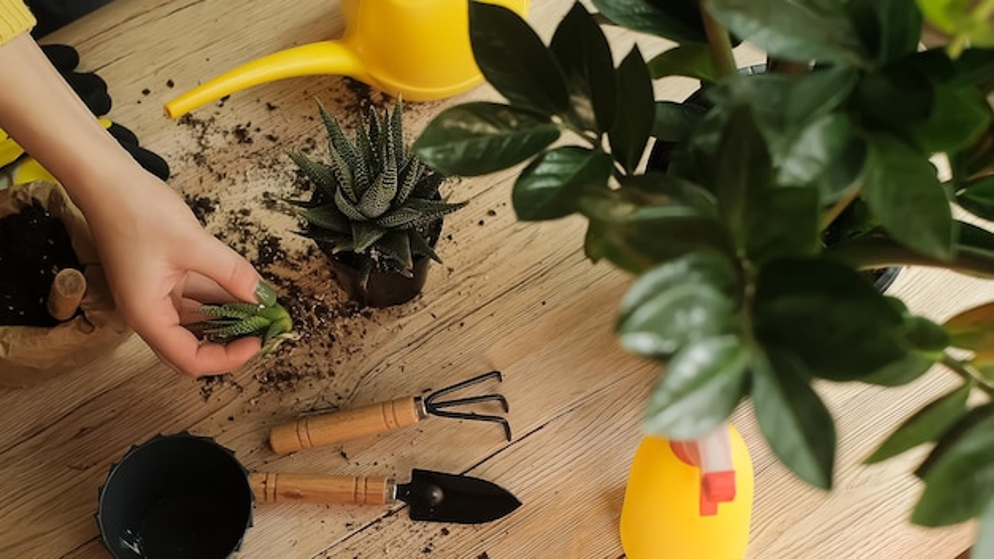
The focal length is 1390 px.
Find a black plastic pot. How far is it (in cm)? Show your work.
Position in the image: (385, 280)
Edge pixels: (342, 286), (429, 266)
Span in pixels = sqrt((429 - 342)^2 + (286 - 266)^2) = 89 px
Physical span ≈ 6.7 cm
Depth = focal length * physical span / span in pixels = 1390 * 6.7 / 89 = 104.6 cm
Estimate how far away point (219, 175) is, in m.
1.099
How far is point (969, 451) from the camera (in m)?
0.680
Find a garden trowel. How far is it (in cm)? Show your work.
Position in the image: (389, 491)
Edge pixels: (250, 481), (520, 504)
Span in pixels = sqrt((520 - 250)^2 + (504 - 481)^2) = 271 px
Physical span ≈ 19.5 cm
Depth = focal length * physical span / span in pixels = 1390 * 19.5 / 271 = 100.0 cm
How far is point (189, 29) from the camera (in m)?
1.147
